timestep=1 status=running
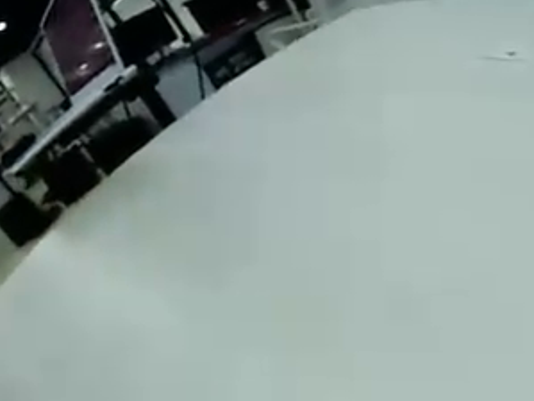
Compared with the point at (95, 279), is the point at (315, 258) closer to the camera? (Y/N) Y.
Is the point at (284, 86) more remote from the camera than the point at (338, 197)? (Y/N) Y.
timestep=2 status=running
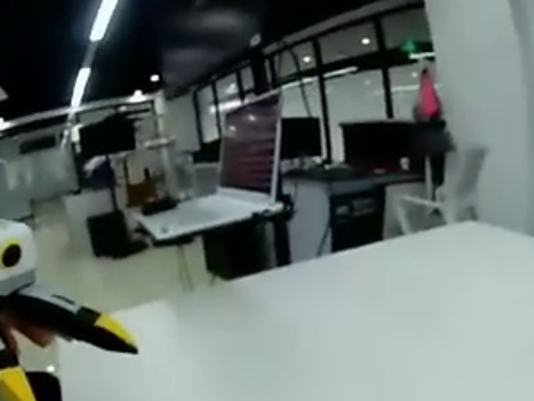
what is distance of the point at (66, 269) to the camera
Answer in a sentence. It's 3.261 meters away.
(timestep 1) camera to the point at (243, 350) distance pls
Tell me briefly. Around 0.164 meters.
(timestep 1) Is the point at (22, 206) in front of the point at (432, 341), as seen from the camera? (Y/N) N.
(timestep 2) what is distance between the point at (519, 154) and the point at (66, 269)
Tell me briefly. Straight line: 3.795 meters.
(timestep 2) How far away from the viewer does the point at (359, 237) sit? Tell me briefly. 2.339 meters or so.
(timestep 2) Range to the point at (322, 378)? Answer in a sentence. It's roughly 0.377 meters from the lens.
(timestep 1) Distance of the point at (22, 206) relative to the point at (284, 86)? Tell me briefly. Looks like 3.515 meters.
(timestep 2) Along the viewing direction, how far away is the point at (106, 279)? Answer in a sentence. It's about 2.891 meters away.
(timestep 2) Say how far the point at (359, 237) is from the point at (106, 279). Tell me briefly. 2.044 meters or so.
